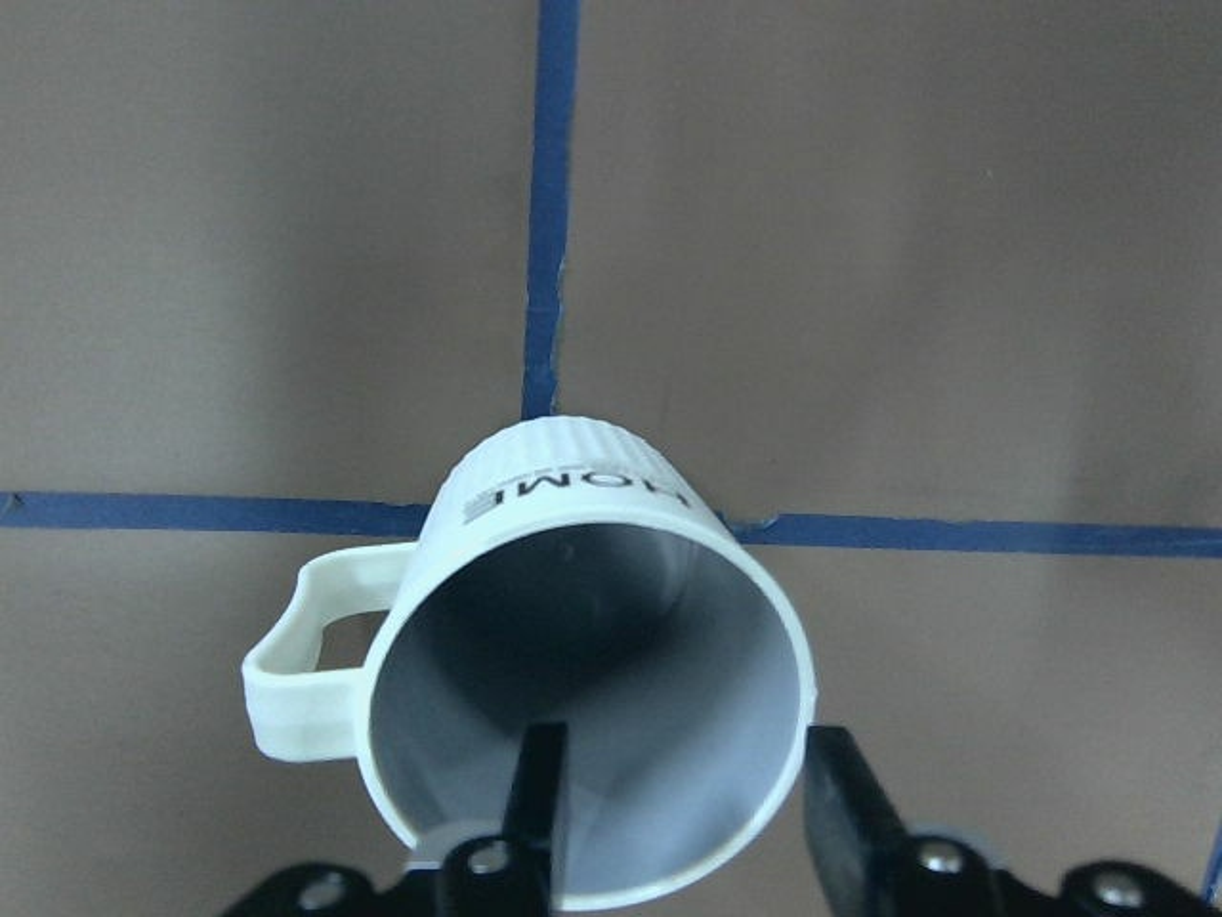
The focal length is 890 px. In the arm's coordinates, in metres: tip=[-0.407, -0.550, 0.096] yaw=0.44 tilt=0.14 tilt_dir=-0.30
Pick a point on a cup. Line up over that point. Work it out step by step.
Cup: pixel (575, 591)
Where the gripper would land: (627, 594)
Error right in the picture ~ -0.015 m
Error up in the picture ~ 0.001 m
Picture right, in the arm's axes = (cos(yaw), sin(yaw)) = (cos(0.44), sin(0.44)) = (0.905, 0.426)
Picture up, in the arm's axes = (-sin(yaw), cos(yaw)) = (-0.426, 0.905)
Move = error right * picture right + error up * picture up = -0.015 * (0.905, 0.426) + 0.001 * (-0.426, 0.905) = (-0.014, -0.005) m
New position = tip + move = (-0.407, -0.550) + (-0.014, -0.005) = (-0.421, -0.555) m
Distance to move = sqrt((-0.014)**2 + (-0.005)**2) = 0.015 m
Lined up to begin with (within 0.02 m)? 0.015 < 0.02, so yes
